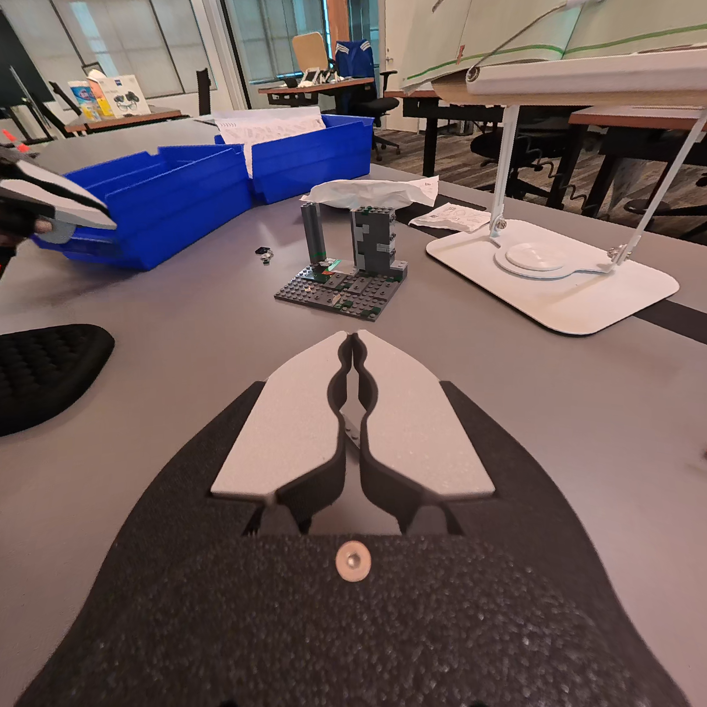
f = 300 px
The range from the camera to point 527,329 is 27.2 cm.
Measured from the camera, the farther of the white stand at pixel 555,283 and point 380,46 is point 380,46.
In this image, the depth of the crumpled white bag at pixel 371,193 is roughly 46.3 cm.
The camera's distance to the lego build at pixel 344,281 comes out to 35.0 cm.
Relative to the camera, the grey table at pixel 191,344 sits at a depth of 29.9 cm.
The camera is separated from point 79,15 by 454.0 cm.
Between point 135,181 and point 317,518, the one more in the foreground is point 317,518.
